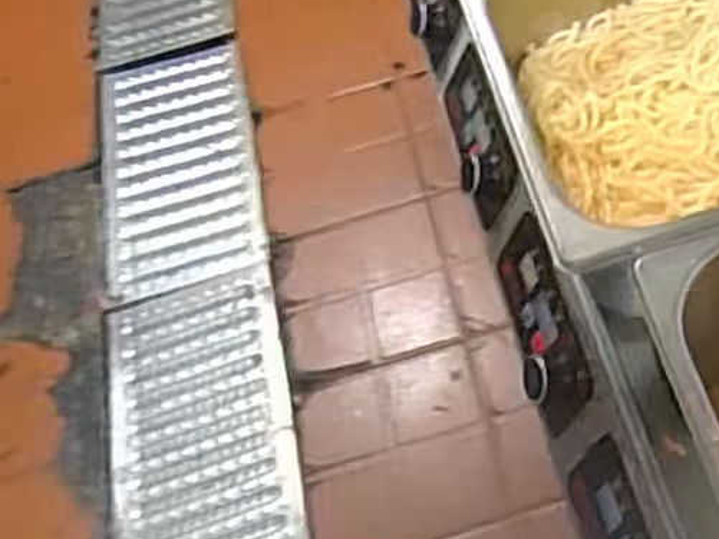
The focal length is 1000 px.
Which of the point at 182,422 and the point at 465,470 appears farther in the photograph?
the point at 182,422

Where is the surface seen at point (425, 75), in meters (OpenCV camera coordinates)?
(0.135, -0.402, 2.057)

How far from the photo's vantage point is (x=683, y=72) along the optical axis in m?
0.667

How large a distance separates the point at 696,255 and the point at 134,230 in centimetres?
169.4

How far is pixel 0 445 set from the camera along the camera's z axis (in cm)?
182.5

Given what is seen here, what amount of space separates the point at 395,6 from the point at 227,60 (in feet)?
1.304

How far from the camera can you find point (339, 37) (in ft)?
7.250

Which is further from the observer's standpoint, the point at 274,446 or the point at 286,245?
the point at 286,245

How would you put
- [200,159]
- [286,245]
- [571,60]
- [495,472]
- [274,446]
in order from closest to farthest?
[571,60] → [495,472] → [274,446] → [286,245] → [200,159]

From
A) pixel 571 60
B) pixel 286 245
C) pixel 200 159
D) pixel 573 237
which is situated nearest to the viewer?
pixel 573 237

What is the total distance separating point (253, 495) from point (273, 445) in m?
0.085

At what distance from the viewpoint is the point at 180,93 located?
2.270 metres

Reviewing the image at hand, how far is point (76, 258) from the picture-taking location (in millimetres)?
2076

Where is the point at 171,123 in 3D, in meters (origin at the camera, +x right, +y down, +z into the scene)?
(-0.395, -0.318, 2.240)

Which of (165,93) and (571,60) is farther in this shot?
(165,93)

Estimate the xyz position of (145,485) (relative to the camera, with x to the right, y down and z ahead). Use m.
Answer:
(-0.331, 0.339, 1.748)

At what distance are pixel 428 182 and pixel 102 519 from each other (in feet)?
2.525

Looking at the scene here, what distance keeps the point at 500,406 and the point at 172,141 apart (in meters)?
1.006

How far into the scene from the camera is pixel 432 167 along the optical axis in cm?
189.7

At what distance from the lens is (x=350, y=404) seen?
5.615 feet

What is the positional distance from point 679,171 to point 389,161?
1346 mm

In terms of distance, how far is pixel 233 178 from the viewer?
2.086 metres

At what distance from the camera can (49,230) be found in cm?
210.7
